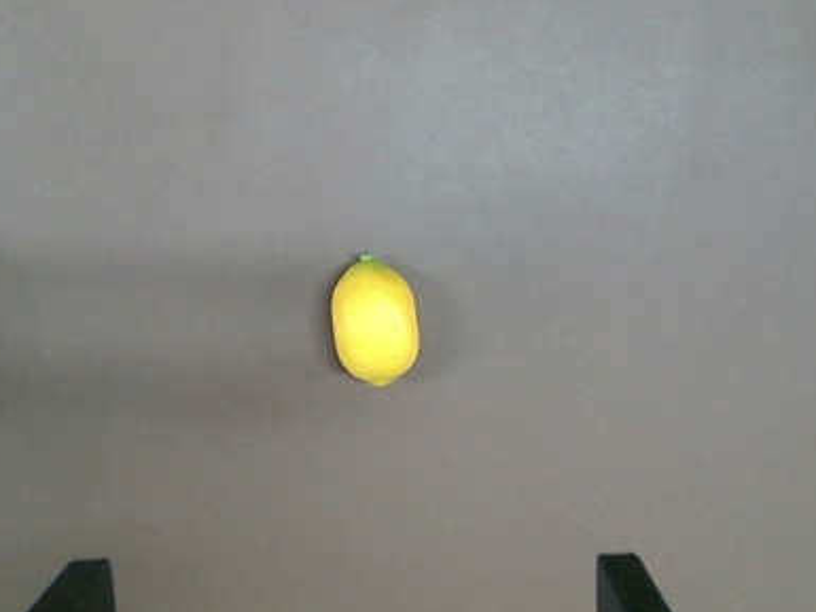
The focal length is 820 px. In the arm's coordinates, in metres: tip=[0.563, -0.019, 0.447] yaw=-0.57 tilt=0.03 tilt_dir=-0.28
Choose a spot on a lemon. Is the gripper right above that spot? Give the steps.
Lemon: pixel (376, 333)
Spot straight below the gripper: (373, 295)
Offset right in the picture ≈ 0.001 m
Offset up in the picture ≈ -0.026 m
Picture right, in the arm's axes = (cos(yaw), sin(yaw)) = (cos(-0.57), sin(-0.57)) = (0.842, -0.540)
Picture up, in the arm's axes = (-sin(yaw), cos(yaw)) = (0.540, 0.842)
Move = offset right × picture right + offset up × picture up = 0.001 × (0.842, -0.540) + (-0.026) × (0.540, 0.842) = (-0.013, -0.022) m
New position = tip + move = (0.563, -0.019) + (-0.013, -0.022) = (0.550, -0.041) m
Distance to move = √((-0.013)² + (-0.022)²) = 0.026 m
Lined up (within 0.02 m)? 0.026 ≥ 0.02, so no
